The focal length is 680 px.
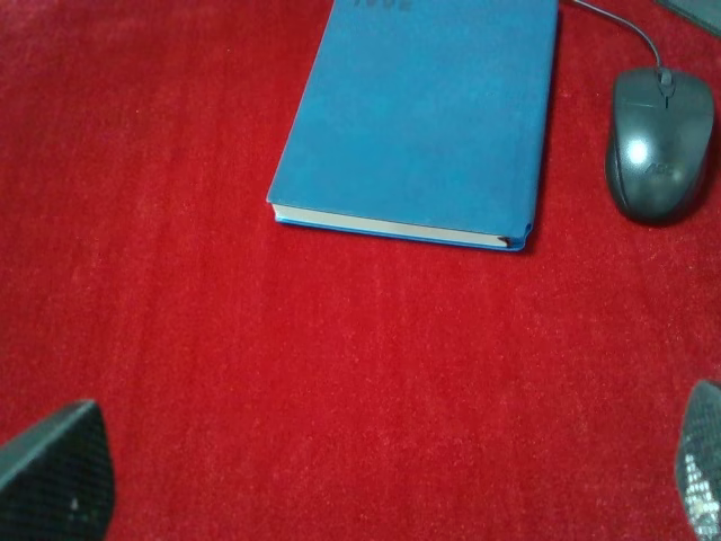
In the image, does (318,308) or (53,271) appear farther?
(53,271)

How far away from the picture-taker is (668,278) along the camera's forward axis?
377 millimetres

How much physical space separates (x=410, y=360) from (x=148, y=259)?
0.17 metres

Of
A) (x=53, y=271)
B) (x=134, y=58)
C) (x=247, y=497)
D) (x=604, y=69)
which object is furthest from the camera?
(x=134, y=58)

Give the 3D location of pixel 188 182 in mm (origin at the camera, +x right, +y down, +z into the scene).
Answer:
(-112, -55, 447)

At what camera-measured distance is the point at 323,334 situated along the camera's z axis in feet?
1.25

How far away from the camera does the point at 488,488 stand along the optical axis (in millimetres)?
330

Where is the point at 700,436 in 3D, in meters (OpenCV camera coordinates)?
(0.054, 0.027, 0.111)

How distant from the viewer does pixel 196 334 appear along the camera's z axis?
15.32 inches

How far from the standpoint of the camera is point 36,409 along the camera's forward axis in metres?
0.38

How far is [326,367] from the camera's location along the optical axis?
0.37 metres

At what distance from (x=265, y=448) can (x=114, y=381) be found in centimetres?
9.6

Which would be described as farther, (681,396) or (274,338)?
(274,338)

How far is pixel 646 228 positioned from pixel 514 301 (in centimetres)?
9.0

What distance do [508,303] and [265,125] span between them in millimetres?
206

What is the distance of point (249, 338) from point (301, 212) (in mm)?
81

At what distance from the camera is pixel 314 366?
37.1 centimetres

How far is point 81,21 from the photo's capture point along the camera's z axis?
540mm

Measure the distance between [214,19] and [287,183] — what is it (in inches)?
7.49

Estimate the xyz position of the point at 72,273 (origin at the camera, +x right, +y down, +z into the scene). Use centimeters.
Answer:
(-17.5, 0.4, 42.0)

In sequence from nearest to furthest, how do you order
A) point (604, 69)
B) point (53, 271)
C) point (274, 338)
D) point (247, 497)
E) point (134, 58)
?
1. point (247, 497)
2. point (274, 338)
3. point (53, 271)
4. point (604, 69)
5. point (134, 58)

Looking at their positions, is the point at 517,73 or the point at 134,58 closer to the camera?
the point at 517,73

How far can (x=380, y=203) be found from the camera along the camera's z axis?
0.40 meters
